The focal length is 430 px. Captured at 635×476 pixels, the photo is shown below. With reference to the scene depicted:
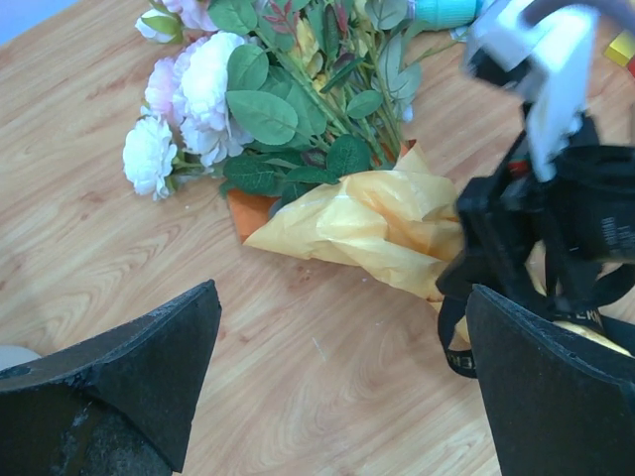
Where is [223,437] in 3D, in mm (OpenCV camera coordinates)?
(-76, 163, 352)

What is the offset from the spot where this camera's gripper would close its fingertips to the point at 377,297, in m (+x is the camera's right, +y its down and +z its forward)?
(0.043, 0.033, 0.221)

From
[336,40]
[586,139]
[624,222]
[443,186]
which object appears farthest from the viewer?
[336,40]

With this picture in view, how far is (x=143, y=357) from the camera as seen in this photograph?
0.094m

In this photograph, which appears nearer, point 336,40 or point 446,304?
point 446,304

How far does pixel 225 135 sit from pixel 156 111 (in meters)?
0.084

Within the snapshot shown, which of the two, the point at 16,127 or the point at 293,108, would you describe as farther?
the point at 16,127

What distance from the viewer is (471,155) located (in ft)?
1.307

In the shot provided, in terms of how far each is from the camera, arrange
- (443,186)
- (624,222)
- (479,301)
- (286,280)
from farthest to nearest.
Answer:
(286,280)
(443,186)
(624,222)
(479,301)

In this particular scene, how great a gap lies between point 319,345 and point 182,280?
0.140 m

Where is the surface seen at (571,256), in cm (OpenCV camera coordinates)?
(12.5, 0.9, 20.3)

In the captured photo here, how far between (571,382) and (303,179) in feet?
0.870

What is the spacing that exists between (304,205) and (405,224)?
75mm

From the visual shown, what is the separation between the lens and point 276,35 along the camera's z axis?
316 mm

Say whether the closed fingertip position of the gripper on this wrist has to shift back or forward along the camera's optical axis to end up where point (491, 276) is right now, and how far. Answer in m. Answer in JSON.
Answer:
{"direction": "forward", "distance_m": 0.087}

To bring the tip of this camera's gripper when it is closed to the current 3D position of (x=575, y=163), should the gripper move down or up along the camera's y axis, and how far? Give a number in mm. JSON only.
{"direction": "up", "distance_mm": 54}

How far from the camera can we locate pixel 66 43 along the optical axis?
0.502 meters

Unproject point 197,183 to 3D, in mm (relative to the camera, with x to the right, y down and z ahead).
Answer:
(-115, -52, 426)

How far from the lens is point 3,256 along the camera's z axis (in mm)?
429

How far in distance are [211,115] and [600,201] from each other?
0.243 meters

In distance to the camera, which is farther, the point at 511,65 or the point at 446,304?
the point at 446,304

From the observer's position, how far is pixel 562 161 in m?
0.194

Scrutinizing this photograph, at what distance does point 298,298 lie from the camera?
379mm

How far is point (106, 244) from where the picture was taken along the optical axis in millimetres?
419

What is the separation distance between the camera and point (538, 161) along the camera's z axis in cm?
19.3

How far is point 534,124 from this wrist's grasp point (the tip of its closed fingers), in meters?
0.121

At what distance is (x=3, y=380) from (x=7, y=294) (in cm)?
42.1
